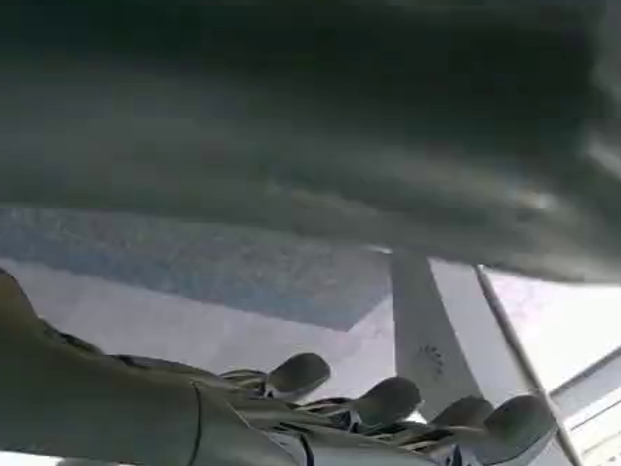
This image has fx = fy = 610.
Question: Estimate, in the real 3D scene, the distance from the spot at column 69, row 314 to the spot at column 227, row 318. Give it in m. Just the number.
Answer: 0.45

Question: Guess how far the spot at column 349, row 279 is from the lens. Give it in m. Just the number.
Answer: 1.96

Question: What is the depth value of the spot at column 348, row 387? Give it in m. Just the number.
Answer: 2.60

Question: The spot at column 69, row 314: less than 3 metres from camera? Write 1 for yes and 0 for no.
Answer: 1

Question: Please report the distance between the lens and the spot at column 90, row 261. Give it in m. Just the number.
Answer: 1.62

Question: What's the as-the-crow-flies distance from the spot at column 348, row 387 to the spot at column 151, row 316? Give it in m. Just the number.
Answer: 1.06

